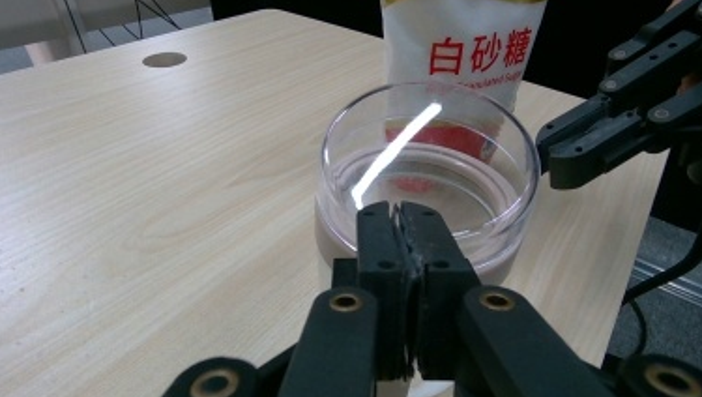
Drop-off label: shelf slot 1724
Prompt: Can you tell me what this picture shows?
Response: A black robotic gripper is in front of a clear glass container on a light wooden table, with a white packet of sugar behind it and another black robotic gripper at the right.

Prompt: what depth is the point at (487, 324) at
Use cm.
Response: 6.3

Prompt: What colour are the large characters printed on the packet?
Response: The large characters on the packet are red.

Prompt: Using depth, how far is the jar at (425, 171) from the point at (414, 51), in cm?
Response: 9.9

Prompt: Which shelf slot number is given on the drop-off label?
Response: The label gives shelf slot 1724.

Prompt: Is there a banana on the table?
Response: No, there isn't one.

